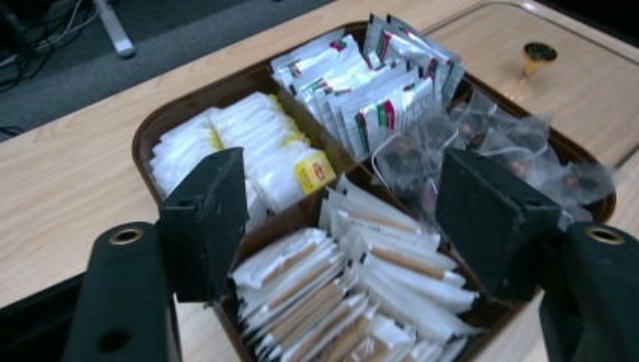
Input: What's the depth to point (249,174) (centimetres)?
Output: 24.7 cm
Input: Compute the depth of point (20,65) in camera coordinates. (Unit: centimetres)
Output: 141.5 cm
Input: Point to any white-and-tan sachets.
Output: (354,294)
